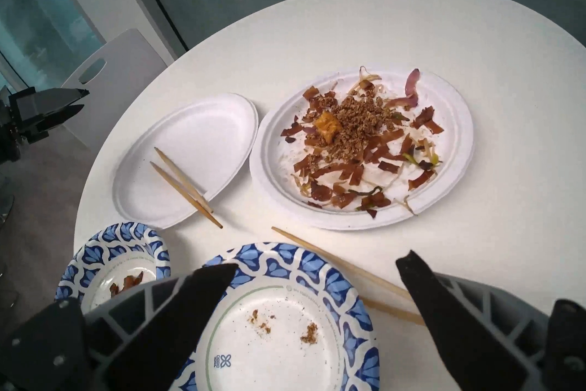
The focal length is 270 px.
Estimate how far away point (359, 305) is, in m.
0.18
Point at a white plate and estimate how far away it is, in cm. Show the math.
Pixel: (208, 137)
Edges: (122, 216), (249, 101)
Size in the image = √((249 − 122)² + (216 − 101)²) = 171 px
True size ≈ 24.0 cm
Distance from the camera = focal length × true size / size in the image = 270 × 24.0 / 171 = 37.9 cm
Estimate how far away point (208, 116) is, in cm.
43.0
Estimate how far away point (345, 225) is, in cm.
24.1
